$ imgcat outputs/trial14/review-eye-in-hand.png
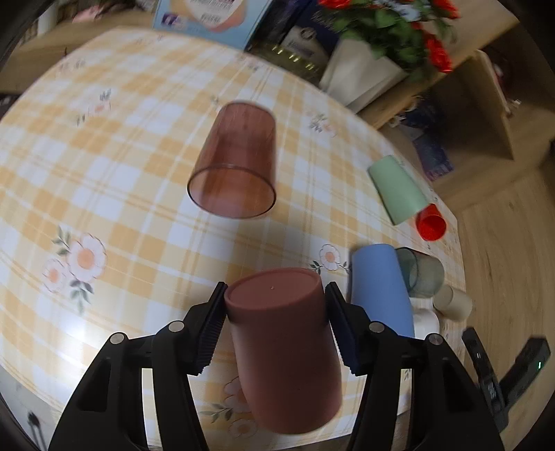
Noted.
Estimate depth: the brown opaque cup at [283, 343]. around 8.4 cm
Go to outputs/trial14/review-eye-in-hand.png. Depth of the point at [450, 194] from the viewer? around 56.1 cm
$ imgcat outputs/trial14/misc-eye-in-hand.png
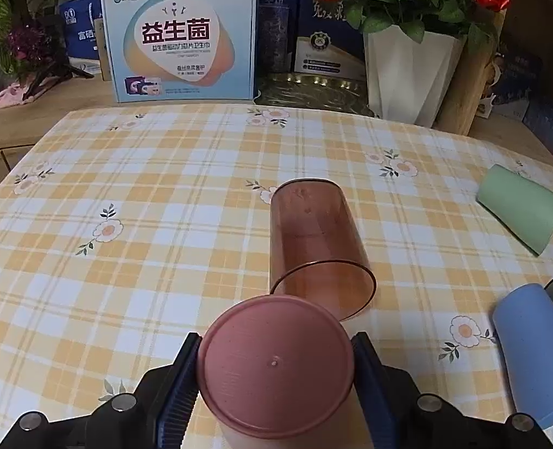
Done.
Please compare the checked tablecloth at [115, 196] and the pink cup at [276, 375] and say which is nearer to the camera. the pink cup
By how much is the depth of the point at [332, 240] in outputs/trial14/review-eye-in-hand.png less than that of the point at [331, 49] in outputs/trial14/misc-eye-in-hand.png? 42.1 cm
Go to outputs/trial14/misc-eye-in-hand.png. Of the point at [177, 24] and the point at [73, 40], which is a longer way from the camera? the point at [73, 40]
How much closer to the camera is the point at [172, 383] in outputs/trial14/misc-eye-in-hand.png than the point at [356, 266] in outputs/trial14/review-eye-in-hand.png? 13.5 cm
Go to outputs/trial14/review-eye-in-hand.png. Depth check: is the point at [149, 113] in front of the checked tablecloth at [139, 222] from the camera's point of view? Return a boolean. false
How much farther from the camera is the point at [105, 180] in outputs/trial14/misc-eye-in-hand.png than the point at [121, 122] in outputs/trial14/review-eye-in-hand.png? 17.9 cm
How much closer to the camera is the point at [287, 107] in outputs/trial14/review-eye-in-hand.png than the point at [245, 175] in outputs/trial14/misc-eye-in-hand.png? 5.9 cm
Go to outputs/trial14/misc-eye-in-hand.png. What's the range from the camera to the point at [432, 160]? around 41.9 cm
